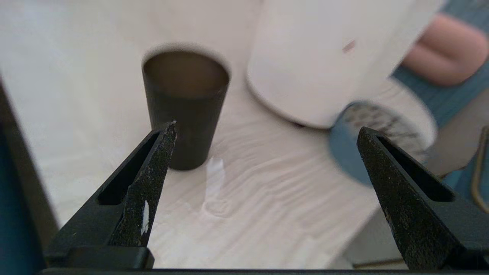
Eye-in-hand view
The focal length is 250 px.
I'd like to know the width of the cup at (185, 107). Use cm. 7.0 centimeters
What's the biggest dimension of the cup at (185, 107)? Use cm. 12.5 centimeters
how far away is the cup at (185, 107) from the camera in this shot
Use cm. 21.2 centimeters
